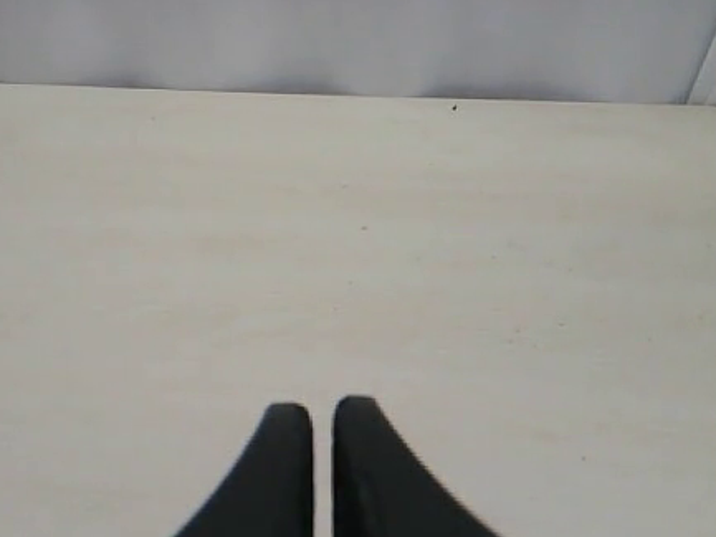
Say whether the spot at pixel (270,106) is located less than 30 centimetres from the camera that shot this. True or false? False
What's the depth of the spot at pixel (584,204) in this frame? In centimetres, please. 56.2 centimetres
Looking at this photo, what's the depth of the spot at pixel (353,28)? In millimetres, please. 629 millimetres
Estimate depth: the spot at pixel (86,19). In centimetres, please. 66.1 centimetres
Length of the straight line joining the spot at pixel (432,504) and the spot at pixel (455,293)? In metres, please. 0.385 metres
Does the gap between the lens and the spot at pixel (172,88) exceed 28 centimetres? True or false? True
